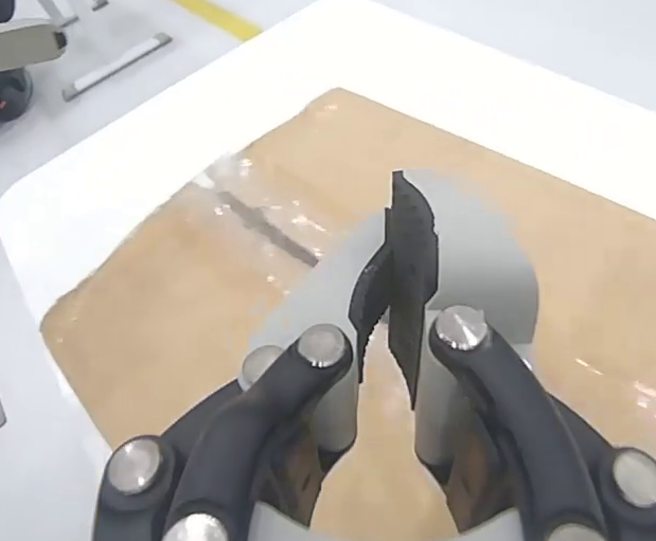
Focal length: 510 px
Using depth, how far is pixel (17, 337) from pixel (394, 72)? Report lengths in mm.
1220
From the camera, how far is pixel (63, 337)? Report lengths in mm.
292
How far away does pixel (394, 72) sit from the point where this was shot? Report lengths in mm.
615
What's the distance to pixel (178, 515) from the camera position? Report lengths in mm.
67
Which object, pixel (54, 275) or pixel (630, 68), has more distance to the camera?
pixel (630, 68)
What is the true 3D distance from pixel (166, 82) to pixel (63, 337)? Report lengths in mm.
1850
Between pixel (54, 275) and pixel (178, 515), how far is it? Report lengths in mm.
576
